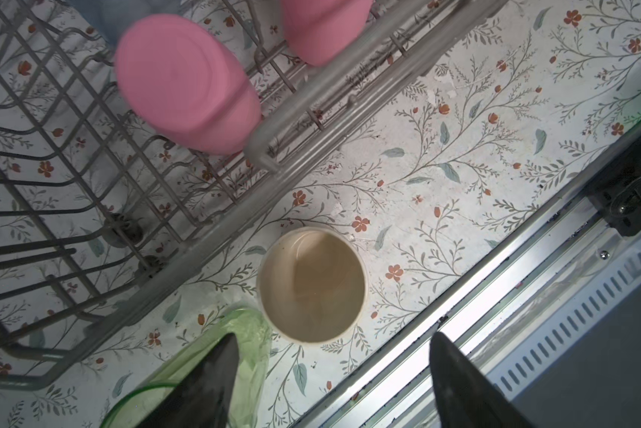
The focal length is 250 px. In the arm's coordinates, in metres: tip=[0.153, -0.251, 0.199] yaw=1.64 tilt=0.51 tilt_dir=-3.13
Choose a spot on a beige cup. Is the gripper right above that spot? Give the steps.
Beige cup: at (309, 272)
Spot straight below the gripper: (327, 258)
Gap right in the image ≈ -0.021 m
Gap up in the image ≈ -0.013 m
Image right, in the arm's axes = (cos(yaw), sin(yaw)) = (cos(1.64), sin(1.64)) = (-0.069, 0.998)
Image up, in the arm's axes = (-sin(yaw), cos(yaw)) = (-0.998, -0.069)
Move = gap right × image right + gap up × image up = -0.021 × (-0.069, 0.998) + (-0.013) × (-0.998, -0.069) = (0.014, -0.020) m
New position = tip + move = (0.153, -0.251) + (0.014, -0.020) = (0.167, -0.271) m
Distance to move = √(0.014² + (-0.020)²) = 0.024 m
Lined up (within 0.02 m)? 0.024 ≥ 0.02, so no
